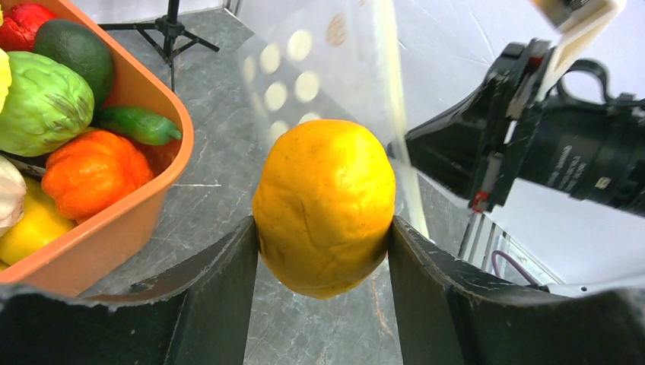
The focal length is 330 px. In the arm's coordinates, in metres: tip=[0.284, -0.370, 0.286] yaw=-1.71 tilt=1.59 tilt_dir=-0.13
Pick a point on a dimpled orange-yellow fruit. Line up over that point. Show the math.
Dimpled orange-yellow fruit: at (325, 193)
Where the gripper would land: (323, 224)
Offset right in the image: about -0.016 m
Offset up in the image: about -0.014 m, ignoring height (the point only appears above the landing spot because of the viewpoint)
Image right, in the arm's axes = (cos(yaw), sin(yaw)) = (cos(-1.71), sin(-1.71)) = (-0.139, -0.990)
Image up, in the arm's axes = (-sin(yaw), cos(yaw)) = (0.990, -0.139)
Move = offset right * image right + offset up * image up = -0.016 * (-0.139, -0.990) + (-0.014) * (0.990, -0.139) = (-0.012, 0.018) m
Target = tip + move = (0.284, -0.370) + (-0.012, 0.018) = (0.272, -0.352) m
Distance to move = sqrt((-0.012)^2 + 0.018^2) = 0.022 m
Lined up before the move (within 0.02 m)? 0.022 >= 0.02, so no
